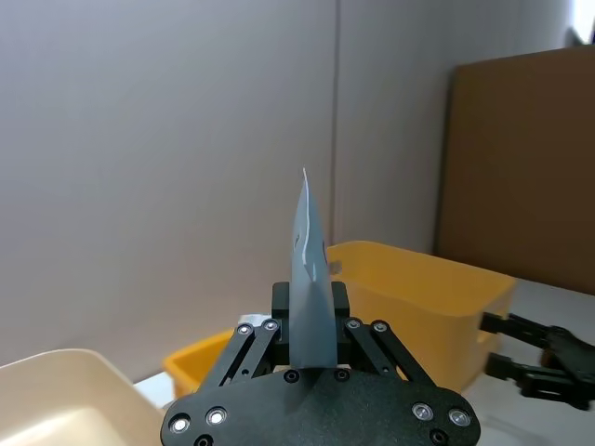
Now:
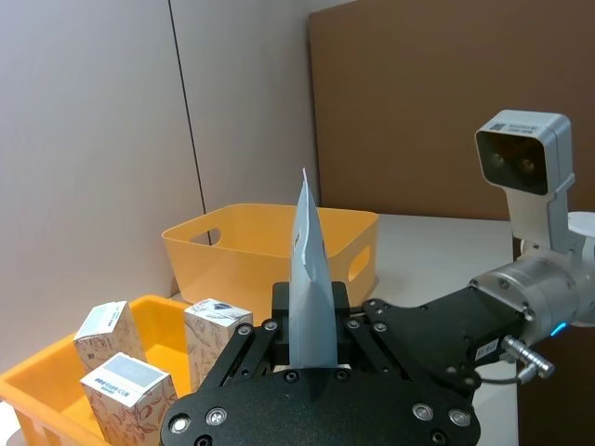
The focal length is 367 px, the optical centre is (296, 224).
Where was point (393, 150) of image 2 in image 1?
[529, 210]
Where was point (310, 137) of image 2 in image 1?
[436, 185]
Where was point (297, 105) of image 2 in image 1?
[430, 152]
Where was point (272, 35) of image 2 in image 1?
[418, 85]
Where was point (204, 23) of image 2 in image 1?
[362, 73]
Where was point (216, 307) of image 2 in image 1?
hidden
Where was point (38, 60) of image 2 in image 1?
[236, 102]
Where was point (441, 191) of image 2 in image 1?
[581, 263]
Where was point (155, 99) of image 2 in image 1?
[312, 138]
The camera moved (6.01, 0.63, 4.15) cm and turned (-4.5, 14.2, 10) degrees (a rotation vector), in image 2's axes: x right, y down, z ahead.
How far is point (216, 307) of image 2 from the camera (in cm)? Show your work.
Same point in image 1: hidden, so can't triangulate
Depth by eye ≈ 35.6 cm
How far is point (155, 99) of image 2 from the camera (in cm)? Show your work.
Same point in image 1: (312, 138)
Lens distortion: small
Without the rotation = (312, 138) rotated by (4.5, -14.2, -10) degrees = (201, 111)
Parallax in x = 201 - 155 = 46 px
Pixels from centre = 201 - 296 = -95 px
Depth = (focal length · move right - pixels from centre · move ahead) / parallax = (367 · 6.01 - (-95) · 4.15) / 46 = (2205.67 - (-394.25)) / 46 = 2599.92 / 46 = 56.5 cm
